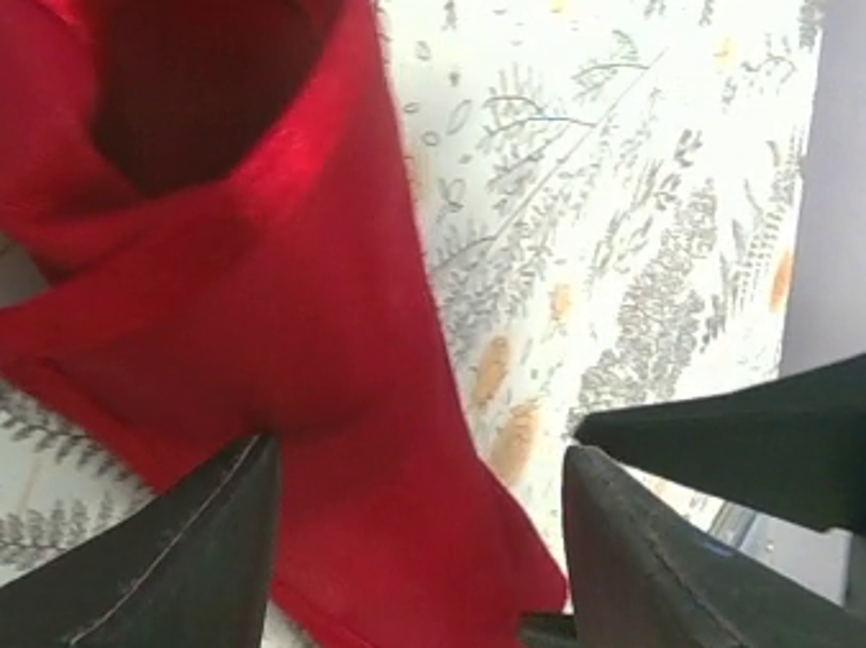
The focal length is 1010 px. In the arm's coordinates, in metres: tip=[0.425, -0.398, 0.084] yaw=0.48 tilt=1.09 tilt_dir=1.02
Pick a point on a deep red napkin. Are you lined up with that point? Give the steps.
Deep red napkin: at (152, 26)
Going straight down, the gripper lands at: (312, 430)
Error right in the picture ≈ -0.003 m
Error up in the picture ≈ 0.060 m
Picture right, in the arm's axes = (cos(yaw), sin(yaw)) = (cos(0.48), sin(0.48)) = (0.887, 0.462)
Picture up, in the arm's axes = (-sin(yaw), cos(yaw)) = (-0.462, 0.887)
Move = error right × picture right + error up × picture up = -0.003 × (0.887, 0.462) + 0.060 × (-0.462, 0.887) = (-0.030, 0.052) m
Target = tip + move = (0.425, -0.398) + (-0.030, 0.052) = (0.395, -0.346) m
Length of the move = √((-0.030)² + 0.052²) = 0.060 m
Lined up (within 0.02 m)? 0.060 ≥ 0.02, so no
